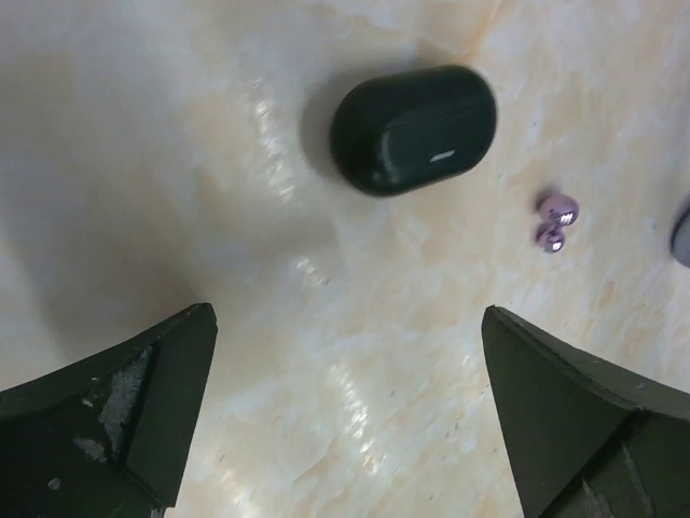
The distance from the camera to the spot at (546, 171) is 22.8cm.
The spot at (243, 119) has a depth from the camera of 14.1cm.
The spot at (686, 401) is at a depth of 7.7cm.
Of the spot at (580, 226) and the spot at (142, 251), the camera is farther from the spot at (580, 226).
